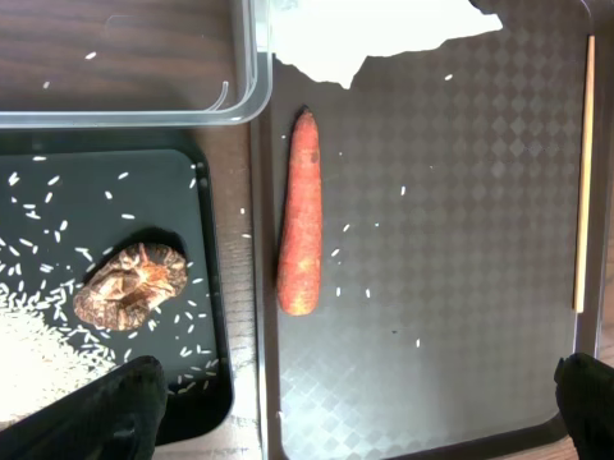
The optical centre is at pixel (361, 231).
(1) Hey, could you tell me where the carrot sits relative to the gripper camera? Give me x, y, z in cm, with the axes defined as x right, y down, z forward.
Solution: (-4.2, 1.2, 27.6)
